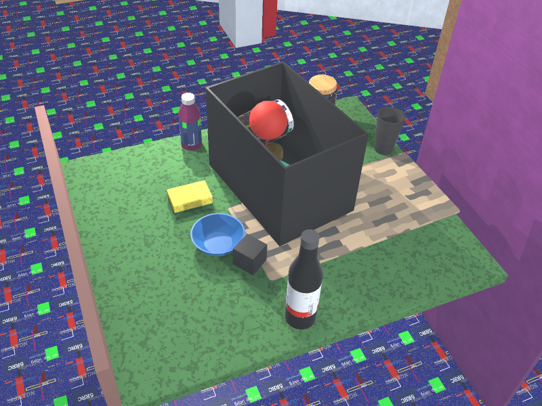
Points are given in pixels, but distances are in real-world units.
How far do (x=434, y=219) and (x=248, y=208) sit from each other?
16.21 inches

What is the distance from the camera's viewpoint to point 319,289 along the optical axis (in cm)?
105.2

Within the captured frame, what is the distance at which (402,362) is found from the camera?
206.7 centimetres

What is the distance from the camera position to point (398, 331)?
84.71 inches

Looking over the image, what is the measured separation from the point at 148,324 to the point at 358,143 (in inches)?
20.91

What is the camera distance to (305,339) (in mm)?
1103

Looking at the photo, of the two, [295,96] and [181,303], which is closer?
[181,303]

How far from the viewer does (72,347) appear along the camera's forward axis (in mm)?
2062

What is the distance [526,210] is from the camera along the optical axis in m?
1.545

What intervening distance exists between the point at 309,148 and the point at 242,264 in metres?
0.347

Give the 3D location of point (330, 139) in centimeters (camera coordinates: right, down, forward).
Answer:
(12.9, -13.9, 129.7)

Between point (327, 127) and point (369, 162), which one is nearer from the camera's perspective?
point (327, 127)

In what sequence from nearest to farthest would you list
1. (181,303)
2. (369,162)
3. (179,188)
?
(181,303) → (179,188) → (369,162)

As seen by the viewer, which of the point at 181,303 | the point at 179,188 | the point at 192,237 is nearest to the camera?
the point at 181,303

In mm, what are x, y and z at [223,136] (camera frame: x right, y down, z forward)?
(-101, -143, 1285)

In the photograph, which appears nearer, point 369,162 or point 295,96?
point 295,96

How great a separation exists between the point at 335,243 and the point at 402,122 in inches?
13.75

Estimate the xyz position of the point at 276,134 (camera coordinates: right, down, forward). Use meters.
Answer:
(0.012, -0.143, 1.241)

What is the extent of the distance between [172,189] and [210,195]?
0.086 meters

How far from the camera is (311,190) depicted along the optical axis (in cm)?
119.2

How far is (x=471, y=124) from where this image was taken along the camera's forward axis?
166.3 cm

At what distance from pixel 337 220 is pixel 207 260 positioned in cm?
30.0

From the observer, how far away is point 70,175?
1.385 m
